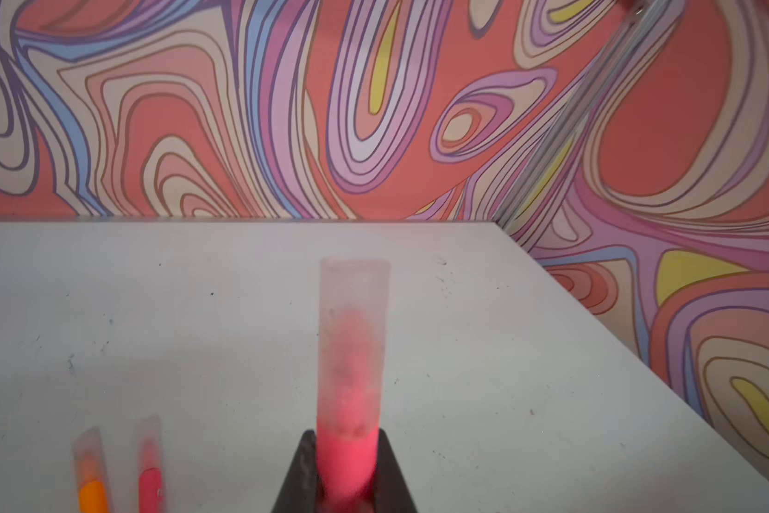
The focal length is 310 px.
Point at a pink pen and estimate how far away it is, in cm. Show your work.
Position in the image: (350, 471)
Edges: (317, 406), (379, 408)
Apparent span = sqrt((379 - 317)**2 + (408 - 406)**2) = 62 px
Physical span ~ 1.5 cm
Depth = focal length * physical span / apparent span = 310 * 1.5 / 62 = 7.5 cm
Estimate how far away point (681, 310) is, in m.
0.53
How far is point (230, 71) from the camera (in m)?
0.40
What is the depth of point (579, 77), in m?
0.62
